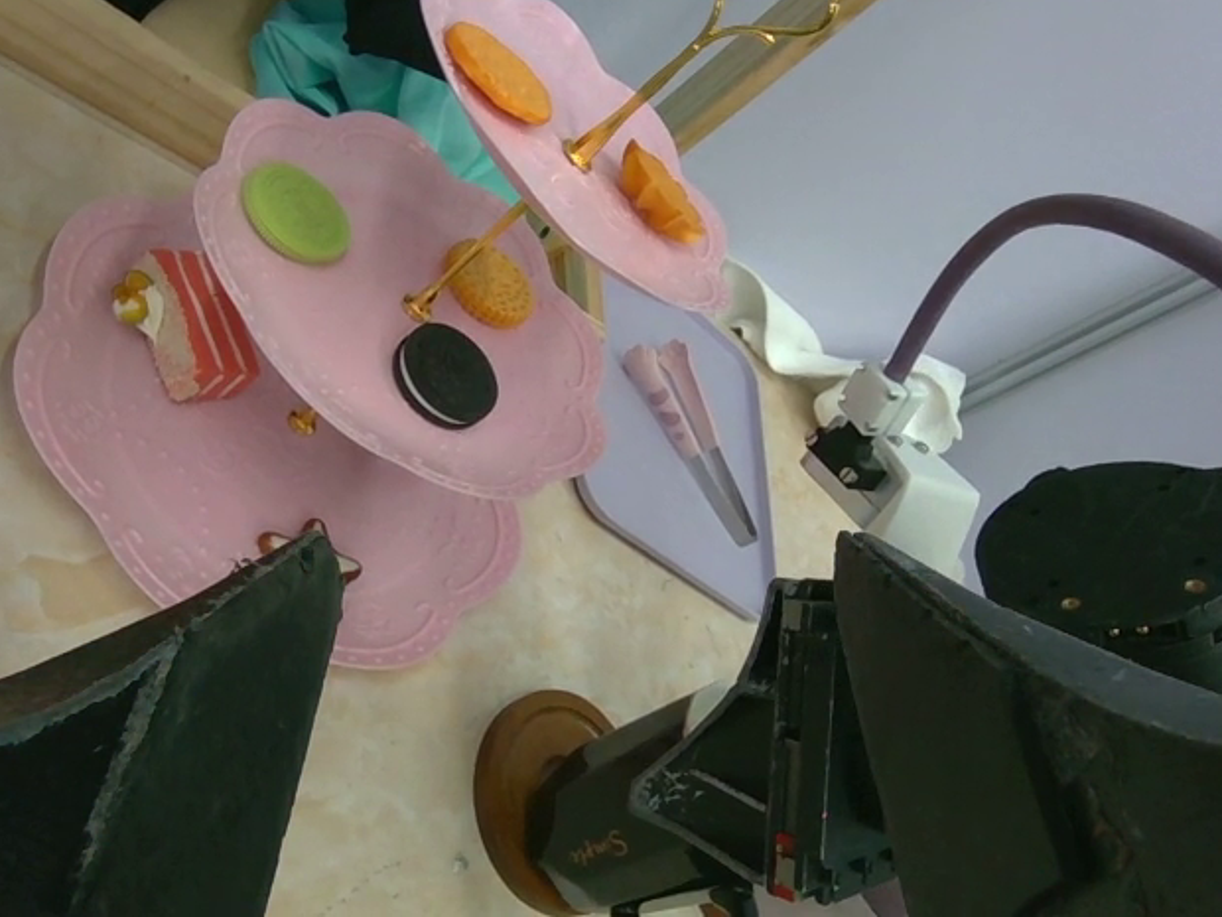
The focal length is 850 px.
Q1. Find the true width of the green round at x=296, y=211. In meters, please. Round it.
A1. 0.04 meters or so.

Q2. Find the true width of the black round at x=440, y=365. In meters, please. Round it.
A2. 0.04 meters or so.

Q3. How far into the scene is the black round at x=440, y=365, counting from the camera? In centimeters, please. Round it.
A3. Looks like 34 centimeters.

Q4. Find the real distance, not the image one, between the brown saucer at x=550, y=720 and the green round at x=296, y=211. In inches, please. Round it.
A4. Around 11 inches, point to point.

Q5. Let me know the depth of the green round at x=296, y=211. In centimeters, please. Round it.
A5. Estimated at 33 centimeters.

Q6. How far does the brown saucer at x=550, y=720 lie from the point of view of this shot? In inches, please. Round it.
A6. Close to 18 inches.

